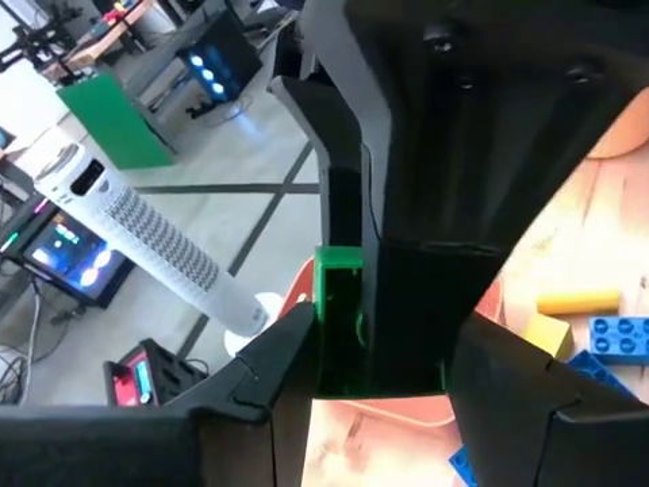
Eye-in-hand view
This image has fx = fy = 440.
Q: Need the closer of the spot at pixel (89, 42) and the green block @ (340, 311) to the camera.
A: the green block @ (340, 311)
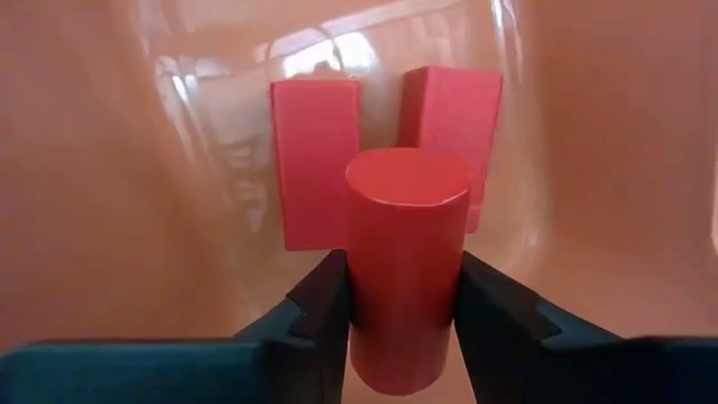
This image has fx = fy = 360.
Q: Need the closer of the red cylinder block @ (404, 264) and the spot at pixel (135, 183) to the camera.
A: the red cylinder block @ (404, 264)
